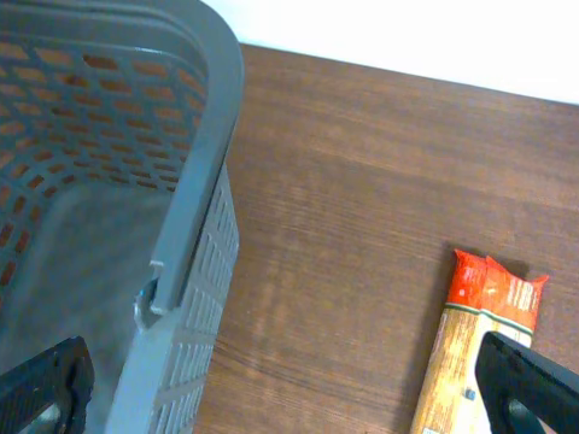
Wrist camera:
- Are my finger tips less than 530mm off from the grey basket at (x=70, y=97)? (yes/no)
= yes
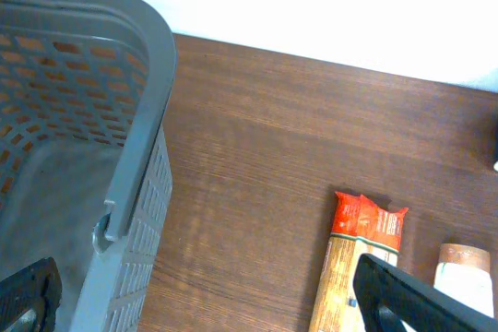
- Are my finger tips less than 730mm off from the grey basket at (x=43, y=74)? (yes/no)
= yes
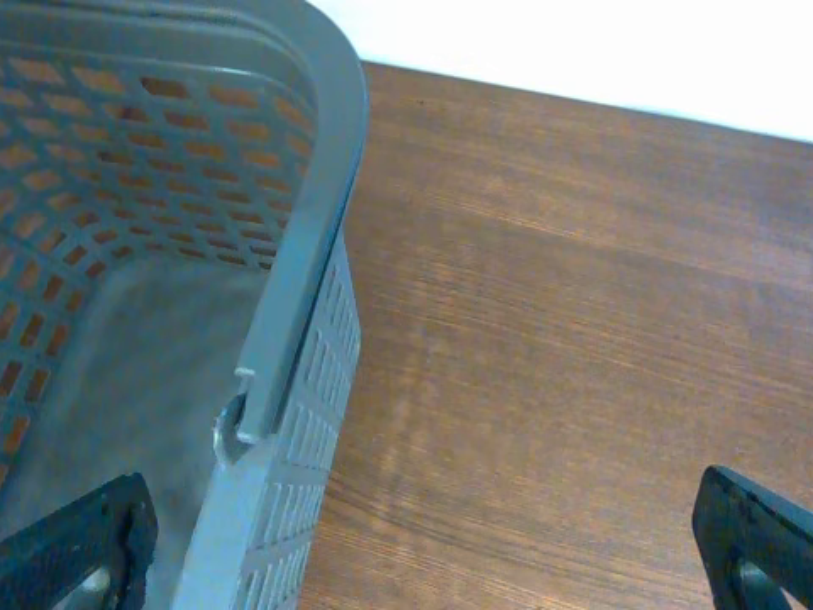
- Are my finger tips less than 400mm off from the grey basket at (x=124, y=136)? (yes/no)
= yes
